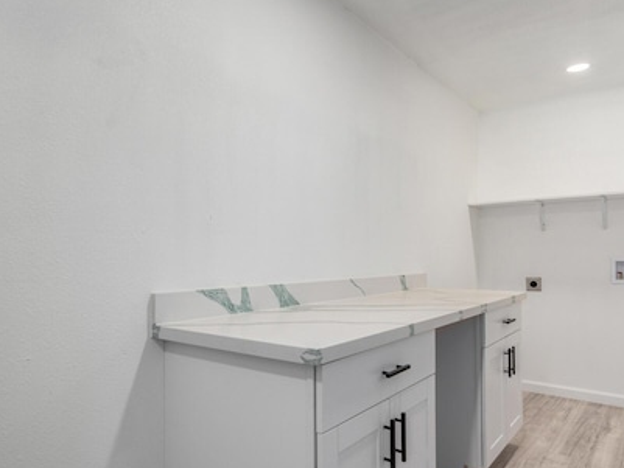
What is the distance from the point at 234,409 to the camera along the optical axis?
3.63 feet

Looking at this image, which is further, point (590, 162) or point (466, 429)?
point (590, 162)

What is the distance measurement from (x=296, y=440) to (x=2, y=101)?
1.02 m

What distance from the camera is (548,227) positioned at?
137 inches

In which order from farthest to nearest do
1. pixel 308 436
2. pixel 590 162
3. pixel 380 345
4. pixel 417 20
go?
pixel 590 162 > pixel 417 20 > pixel 380 345 > pixel 308 436

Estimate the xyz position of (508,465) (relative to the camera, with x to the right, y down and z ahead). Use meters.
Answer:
(0.96, 1.14, 2.21)

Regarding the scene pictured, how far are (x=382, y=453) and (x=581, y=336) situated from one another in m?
2.71

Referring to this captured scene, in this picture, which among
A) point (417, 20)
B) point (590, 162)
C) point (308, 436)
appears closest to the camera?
point (308, 436)

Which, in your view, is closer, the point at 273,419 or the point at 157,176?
the point at 273,419

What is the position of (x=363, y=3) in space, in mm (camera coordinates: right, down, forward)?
(233, -1061, 2250)

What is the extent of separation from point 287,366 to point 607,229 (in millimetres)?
3077

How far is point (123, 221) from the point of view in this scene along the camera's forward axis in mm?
1268

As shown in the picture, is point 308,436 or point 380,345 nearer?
point 308,436

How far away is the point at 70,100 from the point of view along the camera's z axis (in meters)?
1.17

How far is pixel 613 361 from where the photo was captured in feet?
10.4

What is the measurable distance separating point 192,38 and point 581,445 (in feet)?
8.93

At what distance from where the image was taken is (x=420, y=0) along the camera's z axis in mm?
2234

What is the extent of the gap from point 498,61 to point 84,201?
2.60m

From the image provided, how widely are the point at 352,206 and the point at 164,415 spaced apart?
1310mm

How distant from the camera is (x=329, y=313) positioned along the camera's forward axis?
5.24 ft

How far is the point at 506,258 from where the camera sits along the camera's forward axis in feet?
11.9

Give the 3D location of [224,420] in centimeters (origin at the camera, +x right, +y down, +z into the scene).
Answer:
(-22, 48, 112)

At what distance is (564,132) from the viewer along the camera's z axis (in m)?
3.48
